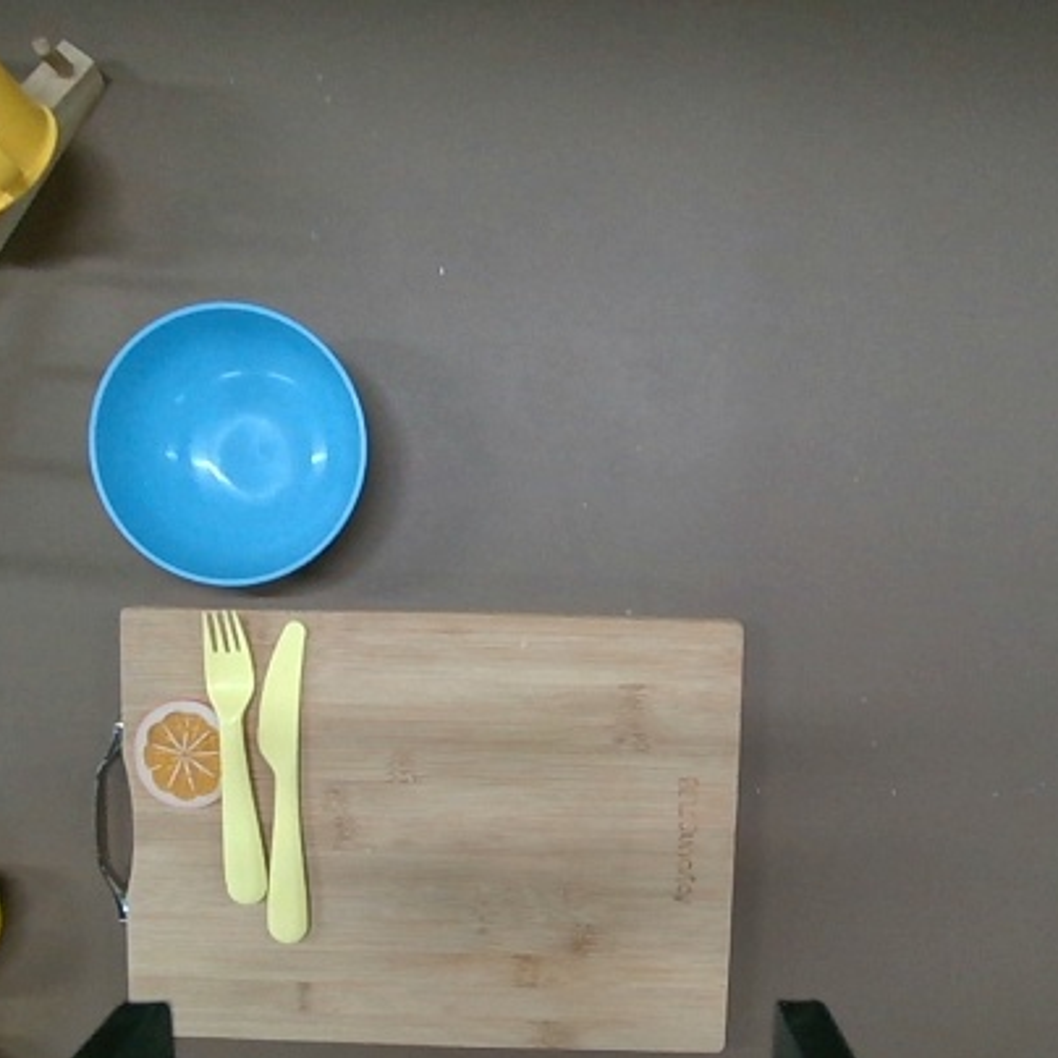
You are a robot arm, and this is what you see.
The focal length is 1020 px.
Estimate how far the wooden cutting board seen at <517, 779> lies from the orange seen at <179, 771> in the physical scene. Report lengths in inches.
7.1 inches
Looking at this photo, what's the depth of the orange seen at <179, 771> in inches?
21.4 inches
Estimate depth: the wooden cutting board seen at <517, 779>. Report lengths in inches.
21.4 inches
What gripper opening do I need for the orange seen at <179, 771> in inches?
1.8 inches
